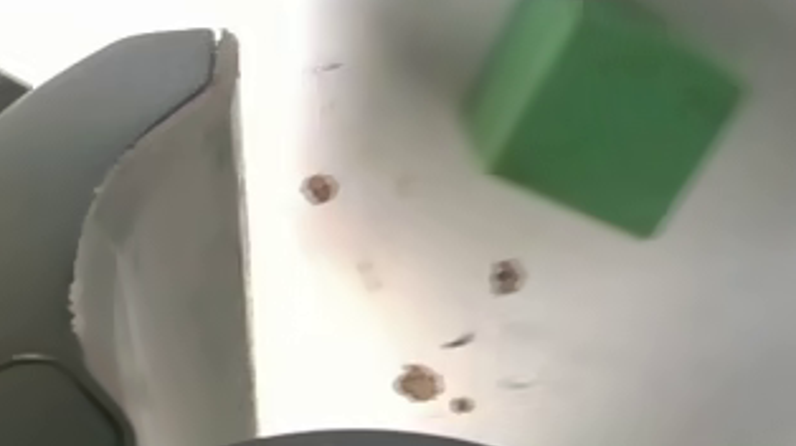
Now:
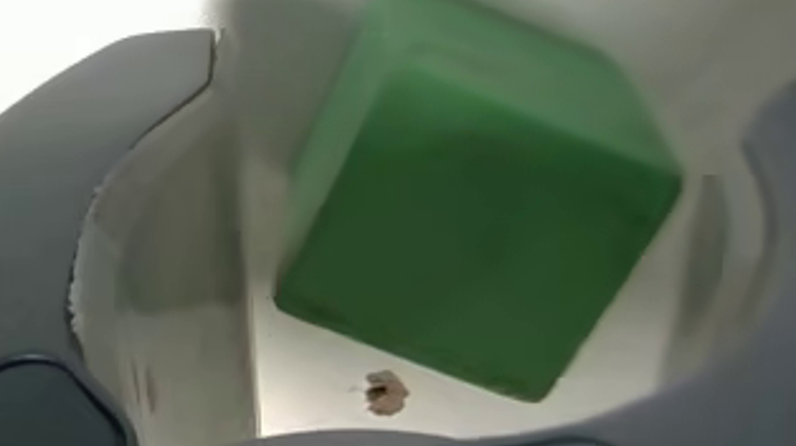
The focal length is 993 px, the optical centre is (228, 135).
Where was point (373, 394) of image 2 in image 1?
[499, 276]
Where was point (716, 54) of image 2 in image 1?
[744, 32]
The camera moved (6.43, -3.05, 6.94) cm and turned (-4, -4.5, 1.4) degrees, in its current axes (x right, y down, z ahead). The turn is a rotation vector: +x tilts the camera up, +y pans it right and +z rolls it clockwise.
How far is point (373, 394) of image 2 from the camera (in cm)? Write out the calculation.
Match in image 1: (499, 276)
Lens distortion: small
Without the rotation = (499, 276) rotated by (4, 4.5, -1.4) degrees = (585, 201)
Parallax in x = 585 - 373 = 212 px
Pixels from centre = 585 - 228 = 357 px
Depth = (focal length · move right - pixels from centre · move ahead) / parallax = (993 · 6.43 - 357 · 6.94) / 212 = (6384.99 - 2477.58) / 212 = 3907.41 / 212 = 18.4 cm
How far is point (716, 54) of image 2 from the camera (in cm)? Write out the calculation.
Match in image 1: (744, 32)
Lens distortion: small
Without the rotation = (744, 32) rotated by (4, 4.5, -1.4) degrees = (850, -59)
Parallax in x = 850 - 716 = 134 px
Pixels from centre = 850 - 228 = 622 px
Depth = (focal length · move right - pixels from centre · move ahead) / parallax = (993 · 6.43 - 622 · 6.94) / 134 = (6384.99 - 4316.68) / 134 = 2068.31 / 134 = 15.4 cm
